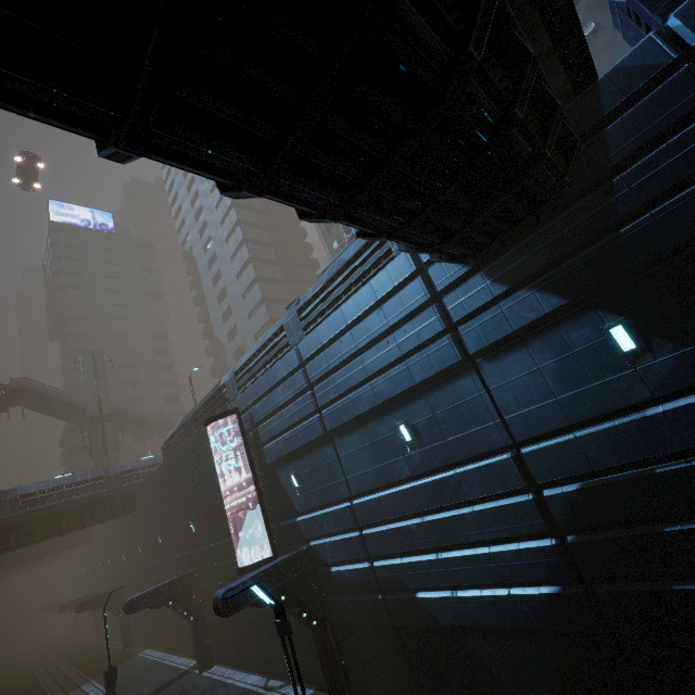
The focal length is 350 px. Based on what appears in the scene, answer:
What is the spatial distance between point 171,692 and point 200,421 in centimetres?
1363

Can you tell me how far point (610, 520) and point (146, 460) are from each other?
33366mm

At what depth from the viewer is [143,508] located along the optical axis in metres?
27.5

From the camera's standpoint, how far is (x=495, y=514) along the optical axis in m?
8.25

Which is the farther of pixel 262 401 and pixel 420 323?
pixel 262 401

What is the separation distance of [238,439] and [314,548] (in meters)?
6.59

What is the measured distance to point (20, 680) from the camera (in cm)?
3409

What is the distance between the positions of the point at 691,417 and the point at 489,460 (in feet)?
12.4

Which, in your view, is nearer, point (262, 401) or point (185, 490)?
point (262, 401)

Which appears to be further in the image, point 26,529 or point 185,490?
point 26,529

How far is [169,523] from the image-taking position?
78.9 ft

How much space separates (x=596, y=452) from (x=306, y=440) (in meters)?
9.14

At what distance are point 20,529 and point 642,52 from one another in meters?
37.7

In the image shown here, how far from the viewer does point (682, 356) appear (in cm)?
614

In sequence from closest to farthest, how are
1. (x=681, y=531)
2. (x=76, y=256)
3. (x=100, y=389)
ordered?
1. (x=681, y=531)
2. (x=100, y=389)
3. (x=76, y=256)

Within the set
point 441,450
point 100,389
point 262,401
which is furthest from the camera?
point 100,389

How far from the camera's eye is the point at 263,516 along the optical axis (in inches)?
573

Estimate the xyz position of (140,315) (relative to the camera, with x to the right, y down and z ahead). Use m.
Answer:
(-37.54, -5.81, 63.06)

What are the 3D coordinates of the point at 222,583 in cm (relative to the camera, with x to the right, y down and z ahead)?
(-659, 1241, 1827)

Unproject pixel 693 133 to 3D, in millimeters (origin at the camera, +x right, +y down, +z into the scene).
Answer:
(5824, -3612, 5852)

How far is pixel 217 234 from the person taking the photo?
4862 cm

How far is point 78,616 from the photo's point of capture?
49344 mm

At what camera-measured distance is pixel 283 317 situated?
1536 cm
